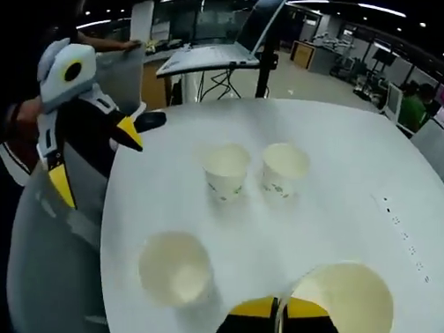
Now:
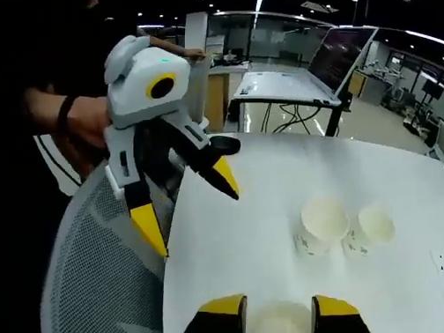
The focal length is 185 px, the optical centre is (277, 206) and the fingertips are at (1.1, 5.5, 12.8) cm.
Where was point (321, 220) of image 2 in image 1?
[223, 161]
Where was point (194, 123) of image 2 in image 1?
[105, 96]
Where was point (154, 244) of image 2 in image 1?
[64, 197]
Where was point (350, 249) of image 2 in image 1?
[266, 191]
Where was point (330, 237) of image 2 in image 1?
[232, 174]
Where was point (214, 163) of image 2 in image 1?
[118, 122]
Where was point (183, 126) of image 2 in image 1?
[95, 99]
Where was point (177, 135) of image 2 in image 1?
[91, 109]
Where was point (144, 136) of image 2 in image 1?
[70, 117]
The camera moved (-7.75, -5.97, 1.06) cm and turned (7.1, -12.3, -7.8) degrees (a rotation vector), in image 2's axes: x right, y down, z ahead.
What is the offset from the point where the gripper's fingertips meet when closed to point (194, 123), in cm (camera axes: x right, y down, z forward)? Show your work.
Match in image 1: (105, 96)
Lens distortion: too large to triangulate
Depth by eye ~ 17.9 cm
Right of the camera ~ -9.4 cm
Down from the camera ~ -9.3 cm
From the fingertips = (right, down, depth) - fingertips = (-9.4, -9.3, 17.9) - (1.1, 5.5, 12.8) = (-10.5, -14.8, 5.1) cm
Would the fingertips close on that exact spot? no
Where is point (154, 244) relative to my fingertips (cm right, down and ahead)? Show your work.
Match in image 1: (64, 197)
Lens distortion: too large to triangulate
Depth by eye ~ 13.3 cm
Right of the camera ~ -10.7 cm
Down from the camera ~ 3.3 cm
From the fingertips = (right, down, depth) - fingertips = (-10.7, 3.3, 13.3) - (1.1, 5.5, 12.8) = (-11.8, -2.2, 0.5) cm
Would the fingertips close on that exact spot? no
